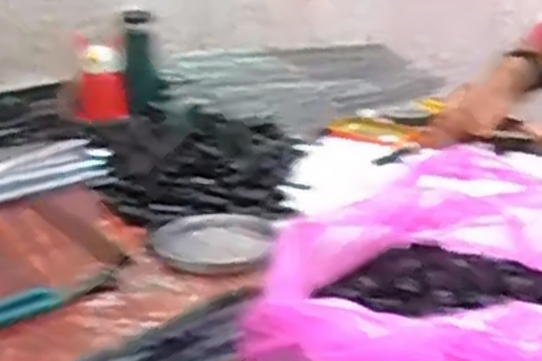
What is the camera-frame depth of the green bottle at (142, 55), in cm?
163.9
